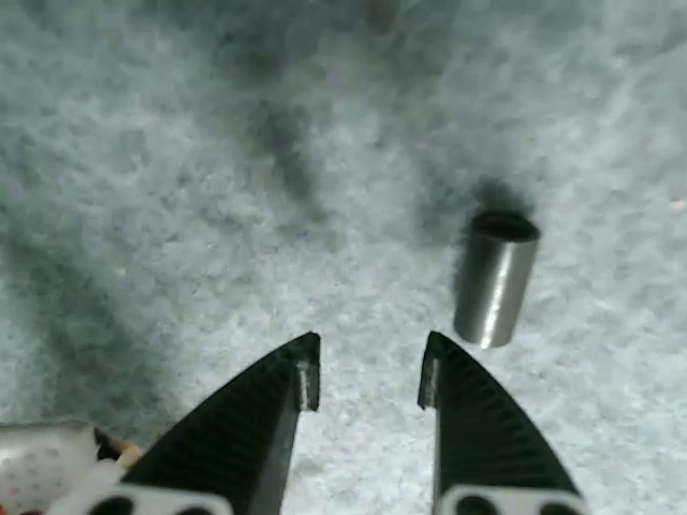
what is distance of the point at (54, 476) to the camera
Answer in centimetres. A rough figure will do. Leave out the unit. 18
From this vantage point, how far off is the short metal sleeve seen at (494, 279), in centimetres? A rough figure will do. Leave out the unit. 13
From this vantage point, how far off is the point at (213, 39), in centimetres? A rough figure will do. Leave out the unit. 12
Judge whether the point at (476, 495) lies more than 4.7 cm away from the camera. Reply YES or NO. YES
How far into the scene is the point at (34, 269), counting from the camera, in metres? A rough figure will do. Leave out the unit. 0.16
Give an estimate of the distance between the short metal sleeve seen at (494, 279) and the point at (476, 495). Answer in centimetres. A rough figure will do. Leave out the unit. 6
